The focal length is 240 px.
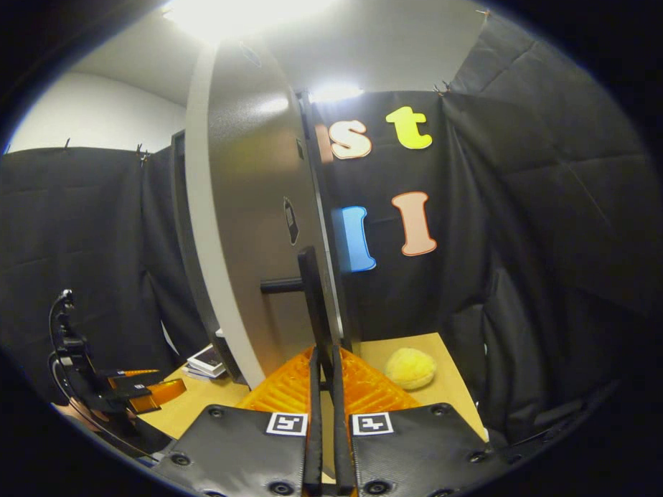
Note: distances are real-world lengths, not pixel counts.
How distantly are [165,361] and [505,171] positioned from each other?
74.82 inches

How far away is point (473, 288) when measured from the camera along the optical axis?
93.7 centimetres

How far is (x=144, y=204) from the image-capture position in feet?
2.92

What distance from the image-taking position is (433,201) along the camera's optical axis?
0.97 m

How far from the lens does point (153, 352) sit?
0.88 meters

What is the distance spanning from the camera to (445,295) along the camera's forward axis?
1015 millimetres

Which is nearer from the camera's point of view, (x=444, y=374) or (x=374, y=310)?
(x=444, y=374)

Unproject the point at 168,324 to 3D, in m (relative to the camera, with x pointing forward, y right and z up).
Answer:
(0.912, -0.841, -0.444)

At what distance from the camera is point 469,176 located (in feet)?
2.92

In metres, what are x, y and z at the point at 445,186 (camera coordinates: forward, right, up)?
(0.969, 0.548, 0.336)

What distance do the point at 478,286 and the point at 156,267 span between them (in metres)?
1.58

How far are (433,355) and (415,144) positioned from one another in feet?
3.45

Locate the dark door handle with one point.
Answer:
(311, 294)

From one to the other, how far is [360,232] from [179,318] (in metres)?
1.01

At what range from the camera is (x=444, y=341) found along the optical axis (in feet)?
3.28

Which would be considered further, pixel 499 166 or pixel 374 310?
pixel 374 310

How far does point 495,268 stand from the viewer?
861 mm

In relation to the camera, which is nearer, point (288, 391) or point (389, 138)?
point (288, 391)

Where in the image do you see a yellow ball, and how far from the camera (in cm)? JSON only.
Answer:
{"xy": [410, 368], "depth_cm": 56.9}
